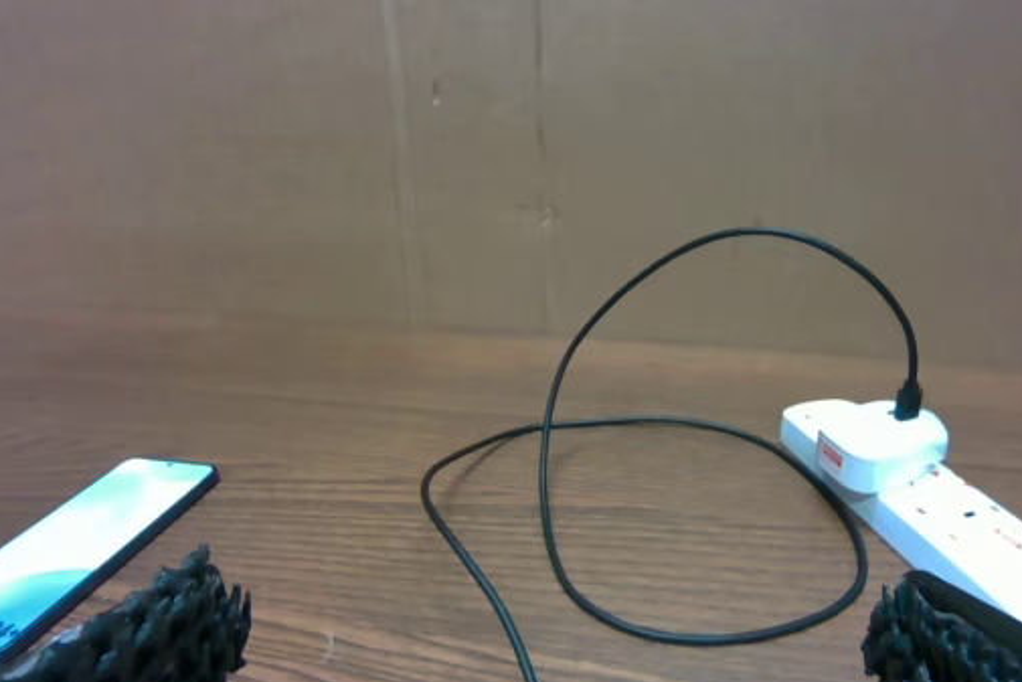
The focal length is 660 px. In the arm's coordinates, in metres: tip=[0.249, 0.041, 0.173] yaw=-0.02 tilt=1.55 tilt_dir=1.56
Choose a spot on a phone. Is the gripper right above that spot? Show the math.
Phone: pixel (71, 547)
Spot straight below the gripper: below the image
Offset right in the image ~ -0.295 m
Offset up in the image ~ 0.217 m
Image right, in the arm's axes = (cos(yaw), sin(yaw)) = (cos(-0.02), sin(-0.02)) = (1.000, -0.020)
Image up, in the arm's axes = (-sin(yaw), cos(yaw)) = (0.020, 1.000)
Move = offset right * image right + offset up * image up = -0.295 * (1.000, -0.020) + 0.217 * (0.020, 1.000) = (-0.291, 0.223) m
Goal = tip + move = (0.249, 0.041) + (-0.291, 0.223) = (-0.042, 0.264) m
Distance to move = sqrt((-0.291)**2 + 0.223**2) = 0.367 m
Lined up (within 0.02 m)? 0.367 >= 0.02, so no
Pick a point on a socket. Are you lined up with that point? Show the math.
Socket: pixel (964, 515)
Spot straight below the gripper: below the image
Offset right in the image ~ 0.209 m
Offset up in the image ~ 0.216 m
Image right, in the arm's axes = (cos(yaw), sin(yaw)) = (cos(-0.02), sin(-0.02)) = (1.000, -0.020)
Image up, in the arm's axes = (-sin(yaw), cos(yaw)) = (0.020, 1.000)
Move = offset right * image right + offset up * image up = 0.209 * (1.000, -0.020) + 0.216 * (0.020, 1.000) = (0.213, 0.212) m
Goal = tip + move = (0.249, 0.041) + (0.213, 0.212) = (0.462, 0.253) m
Distance to move = sqrt(0.213**2 + 0.212**2) = 0.301 m
Lined up (within 0.02 m)? 0.301 >= 0.02, so no
